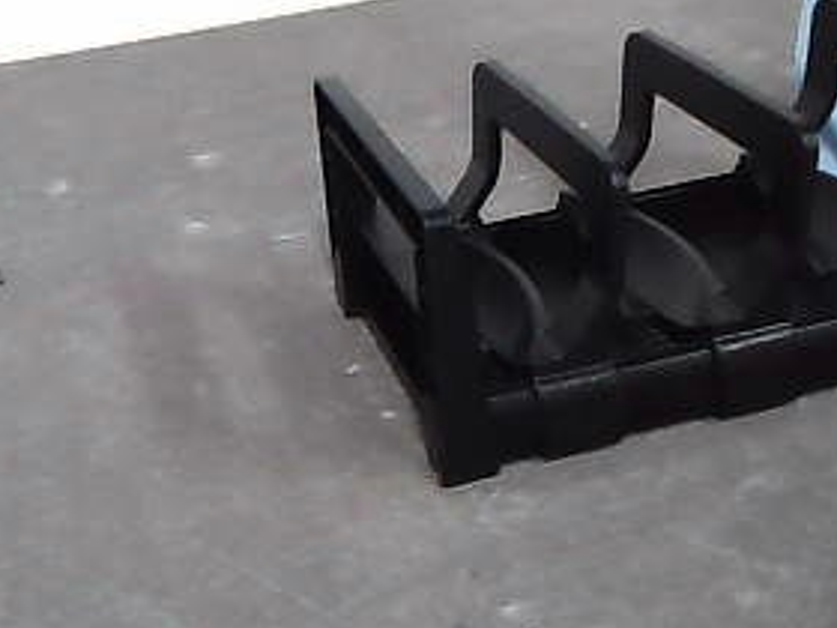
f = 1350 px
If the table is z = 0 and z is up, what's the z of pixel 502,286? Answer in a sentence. Measured up from the table, pixel 502,286 is at 2.3 cm.
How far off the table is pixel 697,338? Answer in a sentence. Measured up from the table, pixel 697,338 is at 2.0 cm.
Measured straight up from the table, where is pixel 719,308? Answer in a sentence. Pixel 719,308 is 2.5 cm above the table.
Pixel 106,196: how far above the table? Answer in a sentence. Pixel 106,196 is 0.0 cm above the table.
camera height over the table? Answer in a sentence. The lens's height over the table is 21.3 cm.
